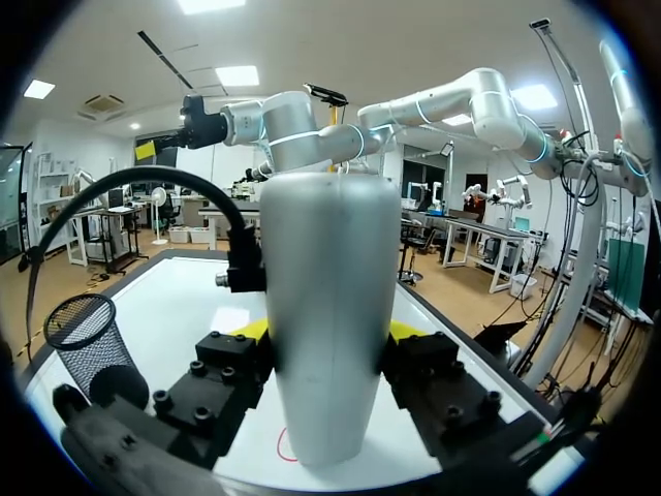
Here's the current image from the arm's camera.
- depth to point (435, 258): 3.58 metres
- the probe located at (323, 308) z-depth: 0.07 metres
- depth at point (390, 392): 0.18 metres
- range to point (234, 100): 3.00 metres
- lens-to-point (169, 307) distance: 0.27 metres
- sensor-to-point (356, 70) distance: 2.25 metres
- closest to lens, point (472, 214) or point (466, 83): point (466, 83)
